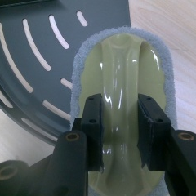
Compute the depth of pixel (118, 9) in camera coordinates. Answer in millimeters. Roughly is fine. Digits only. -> 241
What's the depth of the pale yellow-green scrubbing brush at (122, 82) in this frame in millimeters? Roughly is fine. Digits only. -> 97
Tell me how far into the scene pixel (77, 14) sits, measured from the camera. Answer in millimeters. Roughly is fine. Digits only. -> 249
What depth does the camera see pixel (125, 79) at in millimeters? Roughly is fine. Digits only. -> 97
